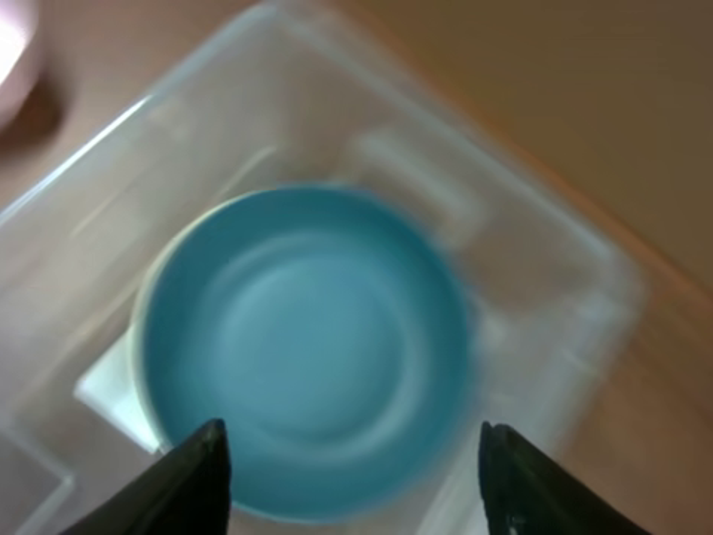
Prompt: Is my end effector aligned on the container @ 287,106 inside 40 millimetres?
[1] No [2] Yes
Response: [1]

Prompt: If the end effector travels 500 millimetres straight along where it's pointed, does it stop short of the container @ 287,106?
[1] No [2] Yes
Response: [1]

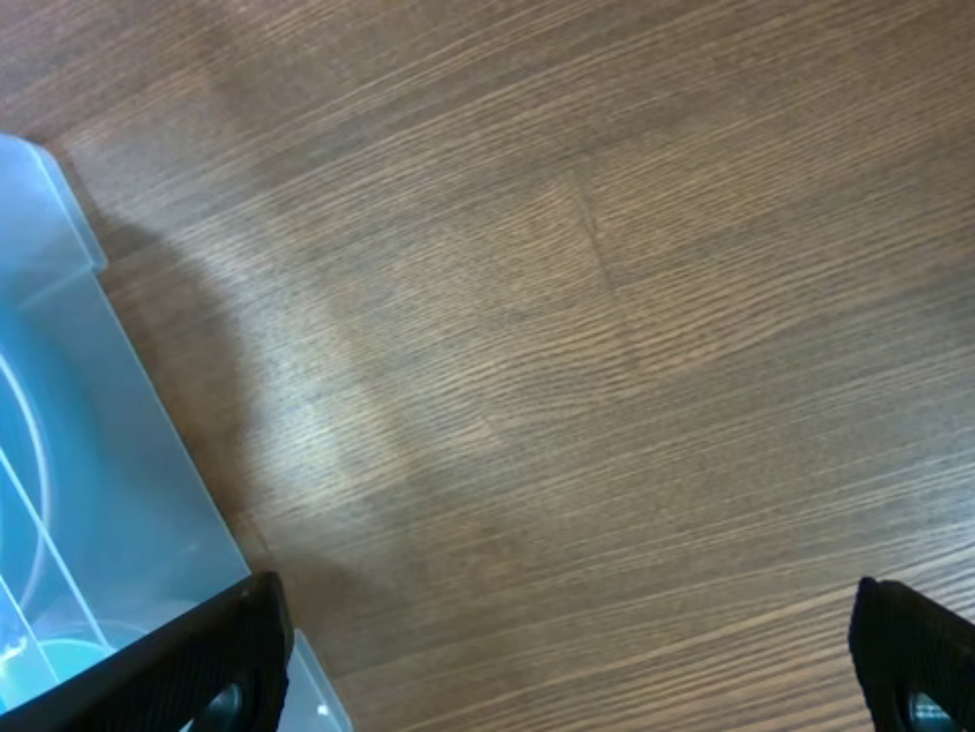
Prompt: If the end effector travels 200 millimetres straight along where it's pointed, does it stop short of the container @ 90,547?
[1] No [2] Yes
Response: [1]

